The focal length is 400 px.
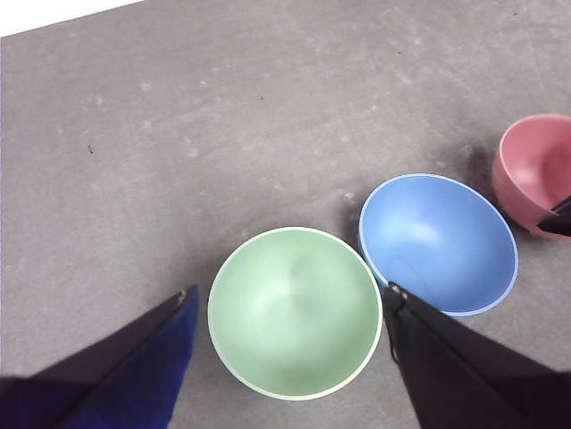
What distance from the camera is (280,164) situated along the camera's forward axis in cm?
52.2

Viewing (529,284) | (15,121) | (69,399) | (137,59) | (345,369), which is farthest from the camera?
(137,59)

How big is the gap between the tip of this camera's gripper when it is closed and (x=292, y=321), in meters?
0.30

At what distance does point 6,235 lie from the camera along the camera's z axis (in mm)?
467

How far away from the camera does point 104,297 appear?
431mm

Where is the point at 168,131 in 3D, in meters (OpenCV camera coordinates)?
(-0.168, -0.113, 0.549)

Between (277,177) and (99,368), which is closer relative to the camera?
(99,368)

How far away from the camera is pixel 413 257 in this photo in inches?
17.74

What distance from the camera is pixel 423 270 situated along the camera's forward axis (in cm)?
44.3

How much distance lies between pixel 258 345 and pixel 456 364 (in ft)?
1.04

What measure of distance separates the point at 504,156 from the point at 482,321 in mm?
199

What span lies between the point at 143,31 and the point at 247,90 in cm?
21.9

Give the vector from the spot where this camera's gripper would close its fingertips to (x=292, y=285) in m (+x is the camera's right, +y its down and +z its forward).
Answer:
(-0.001, 0.044, 0.303)

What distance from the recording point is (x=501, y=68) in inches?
24.25

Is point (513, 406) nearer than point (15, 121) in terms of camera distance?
Yes

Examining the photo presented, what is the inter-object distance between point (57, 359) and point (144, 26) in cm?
52.0

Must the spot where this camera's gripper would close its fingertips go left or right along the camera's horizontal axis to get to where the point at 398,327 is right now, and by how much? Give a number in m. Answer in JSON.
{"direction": "right", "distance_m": 0.030}

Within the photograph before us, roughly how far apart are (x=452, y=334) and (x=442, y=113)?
1.747 feet

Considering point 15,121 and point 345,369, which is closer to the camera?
point 345,369

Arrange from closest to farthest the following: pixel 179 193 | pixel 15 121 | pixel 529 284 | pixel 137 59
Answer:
pixel 529 284 → pixel 179 193 → pixel 15 121 → pixel 137 59

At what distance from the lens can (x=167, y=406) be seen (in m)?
0.11

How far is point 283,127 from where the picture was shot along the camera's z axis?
21.82 inches

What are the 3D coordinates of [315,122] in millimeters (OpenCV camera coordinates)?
(32, -127, 558)

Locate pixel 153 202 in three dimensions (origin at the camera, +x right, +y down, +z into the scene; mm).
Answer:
(-169, -15, 491)

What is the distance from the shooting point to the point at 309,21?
67.2cm

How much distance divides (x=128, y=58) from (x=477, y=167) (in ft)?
1.73

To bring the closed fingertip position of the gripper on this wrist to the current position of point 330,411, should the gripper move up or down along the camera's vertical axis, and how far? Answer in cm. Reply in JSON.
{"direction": "down", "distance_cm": 15.2}
